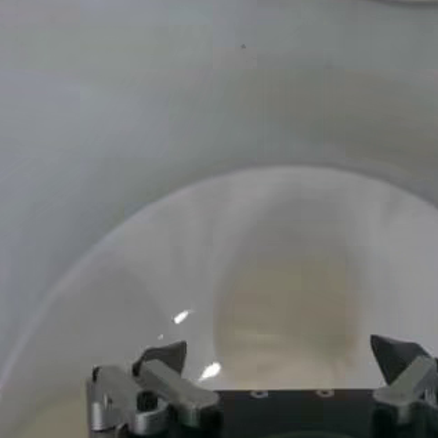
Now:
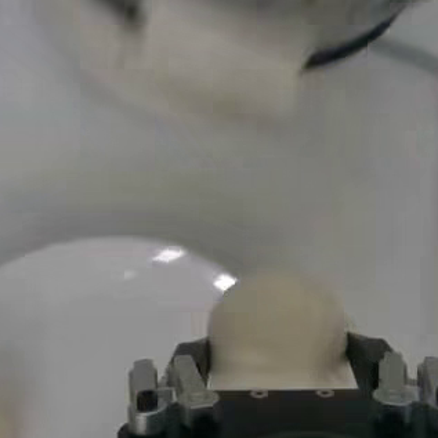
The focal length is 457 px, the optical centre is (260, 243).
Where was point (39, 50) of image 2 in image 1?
out of view
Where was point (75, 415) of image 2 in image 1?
hidden
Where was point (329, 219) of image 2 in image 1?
out of view
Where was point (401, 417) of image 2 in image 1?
on the gripper
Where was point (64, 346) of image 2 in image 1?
[228, 328]
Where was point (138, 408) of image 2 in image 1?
on the gripper
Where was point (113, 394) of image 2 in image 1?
hidden
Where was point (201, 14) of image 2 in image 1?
out of view
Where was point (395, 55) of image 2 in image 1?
out of view
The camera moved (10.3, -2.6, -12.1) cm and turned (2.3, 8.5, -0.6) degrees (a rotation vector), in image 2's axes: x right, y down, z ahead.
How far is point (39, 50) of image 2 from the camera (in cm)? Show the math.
Match in image 1: out of view, so can't triangulate
Depth ≈ 36.9 cm
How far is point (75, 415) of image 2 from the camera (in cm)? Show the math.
Match in image 1: hidden, so can't triangulate
Depth ≈ 36.8 cm
